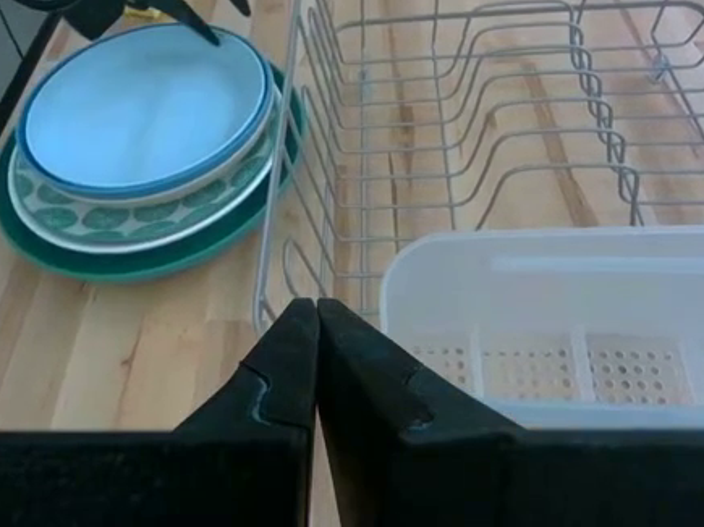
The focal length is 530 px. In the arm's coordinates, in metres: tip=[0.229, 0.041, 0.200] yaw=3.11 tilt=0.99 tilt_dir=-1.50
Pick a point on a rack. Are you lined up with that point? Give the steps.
Rack: at (542, 107)
Spot straight below the gripper: (365, 497)
Error right in the image ≈ 0.165 m
Error up in the image ≈ 0.282 m
Image right, in the arm's axes = (cos(yaw), sin(yaw)) = (cos(3.11), sin(3.11)) = (-1.000, 0.032)
Image up, in the arm's axes = (-sin(yaw), cos(yaw)) = (-0.032, -1.000)
Move = error right * image right + error up * image up = 0.165 * (-1.000, 0.032) + 0.282 * (-0.032, -1.000) = (-0.174, -0.277) m
Target = tip + move = (0.229, 0.041) + (-0.174, -0.277) = (0.055, -0.236) m
Length of the move = sqrt((-0.174)^2 + (-0.277)^2) = 0.327 m
Lined up (within 0.02 m)? 0.327 >= 0.02, so no
